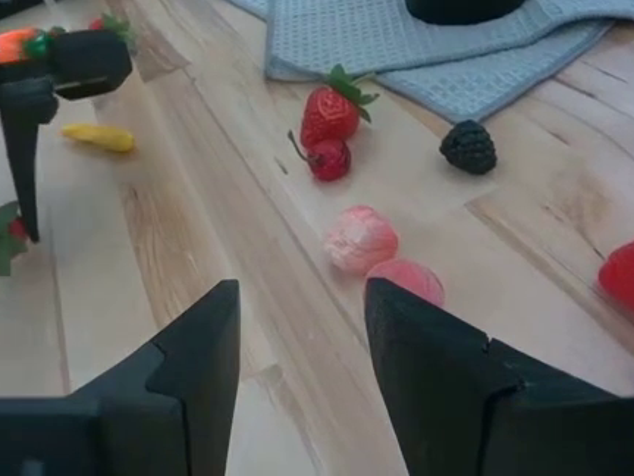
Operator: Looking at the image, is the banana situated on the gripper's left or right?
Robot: Left
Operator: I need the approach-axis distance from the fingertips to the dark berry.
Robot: 13.0 cm
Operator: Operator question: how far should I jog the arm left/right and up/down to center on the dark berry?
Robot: Right by 9.0 cm, up by 0.6 cm
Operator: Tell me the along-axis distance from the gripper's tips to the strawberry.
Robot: 16.6 cm
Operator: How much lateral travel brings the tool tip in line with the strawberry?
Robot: Right by 2.9 cm
